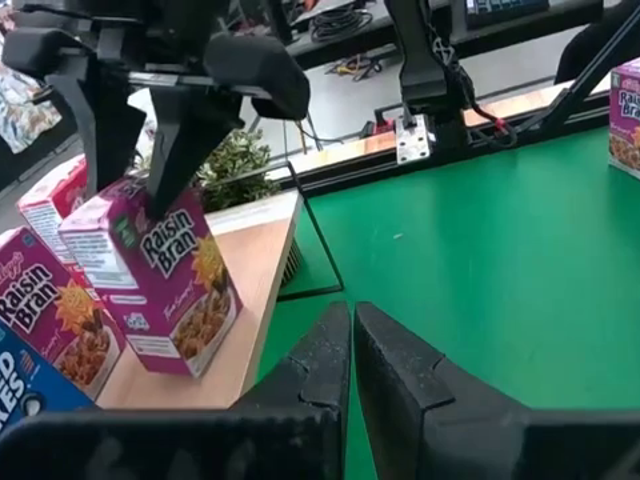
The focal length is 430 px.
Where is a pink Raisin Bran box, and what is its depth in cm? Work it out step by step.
Position in the image: (152, 264)
Edge pixels: (109, 309), (215, 242)
Apparent size = √((215 - 109)² + (309 - 242)²) = 125 px
Physical size ≈ 7.9 cm
Distance from the camera = focal length · physical size / apparent size = 430 · 7.9 / 125 = 27.2 cm
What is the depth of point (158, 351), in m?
0.277
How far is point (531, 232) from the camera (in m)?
0.487
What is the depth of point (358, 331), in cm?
9.0
